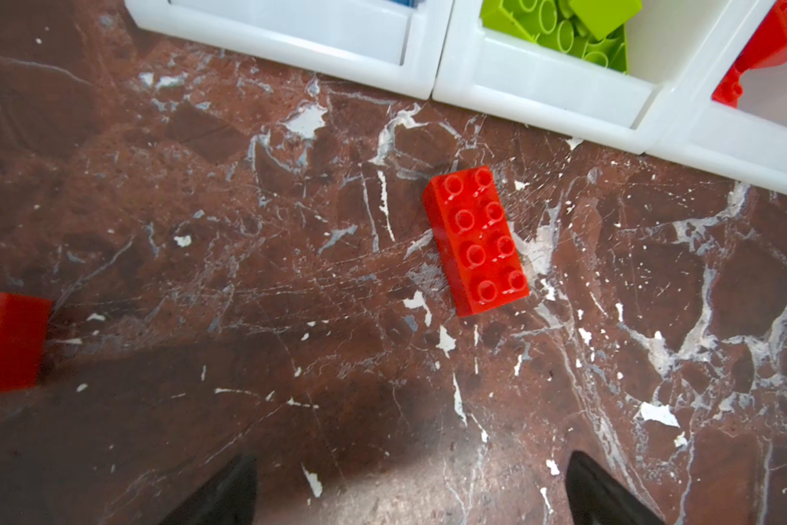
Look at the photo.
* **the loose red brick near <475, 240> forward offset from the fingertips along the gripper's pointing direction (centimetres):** 8.5
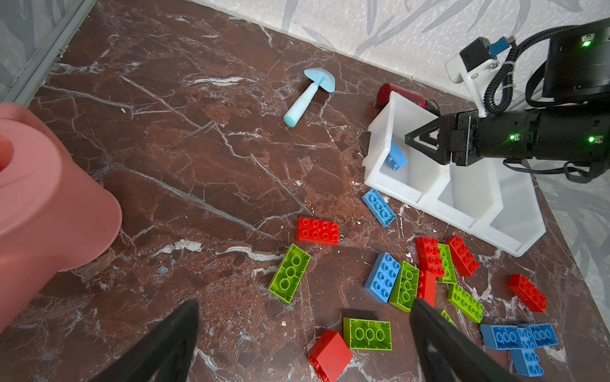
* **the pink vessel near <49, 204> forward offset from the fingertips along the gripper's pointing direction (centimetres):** 7.9
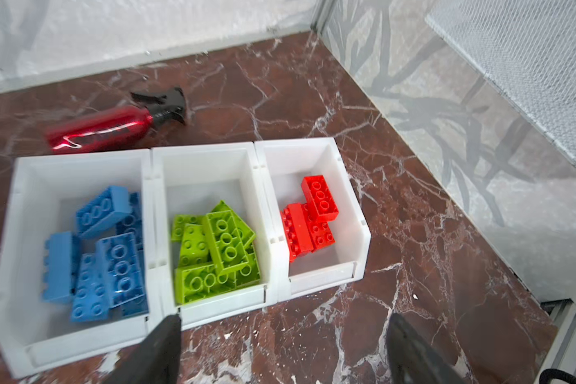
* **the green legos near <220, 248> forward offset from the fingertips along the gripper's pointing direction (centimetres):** 18.0
